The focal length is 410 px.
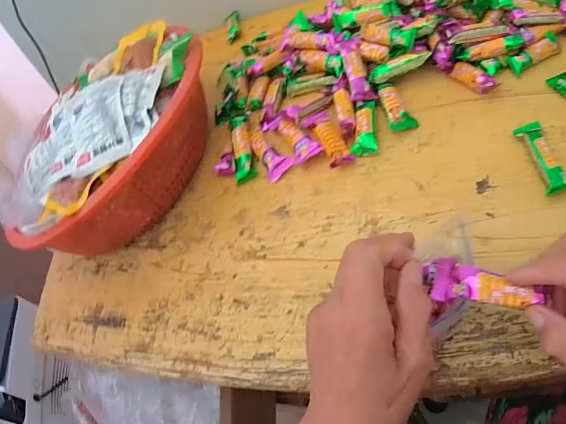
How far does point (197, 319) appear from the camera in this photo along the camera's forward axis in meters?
0.404

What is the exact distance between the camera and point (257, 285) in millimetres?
395

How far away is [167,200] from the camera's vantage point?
476mm

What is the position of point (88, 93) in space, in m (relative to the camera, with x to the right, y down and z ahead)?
(-0.258, -0.145, 0.461)

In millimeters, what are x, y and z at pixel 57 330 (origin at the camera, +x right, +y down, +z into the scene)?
(-338, 165, 504)

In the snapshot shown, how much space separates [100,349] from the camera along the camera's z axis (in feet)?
1.464

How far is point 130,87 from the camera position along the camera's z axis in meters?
0.441

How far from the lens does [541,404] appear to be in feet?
1.376

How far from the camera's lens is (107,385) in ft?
1.455

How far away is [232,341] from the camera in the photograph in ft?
1.227

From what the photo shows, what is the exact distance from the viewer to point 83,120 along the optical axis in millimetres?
430

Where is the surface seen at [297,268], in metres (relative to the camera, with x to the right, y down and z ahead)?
(0.013, 0.054, 0.387)
